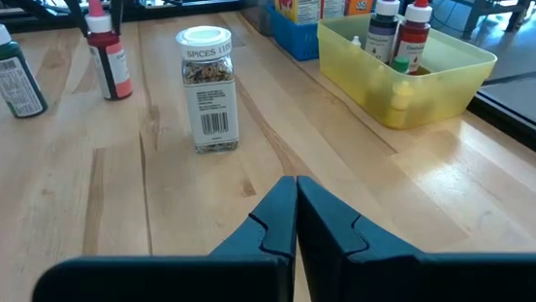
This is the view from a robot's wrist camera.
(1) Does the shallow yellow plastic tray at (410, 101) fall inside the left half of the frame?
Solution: No
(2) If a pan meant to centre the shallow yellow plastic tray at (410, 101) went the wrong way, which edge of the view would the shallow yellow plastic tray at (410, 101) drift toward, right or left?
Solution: Right
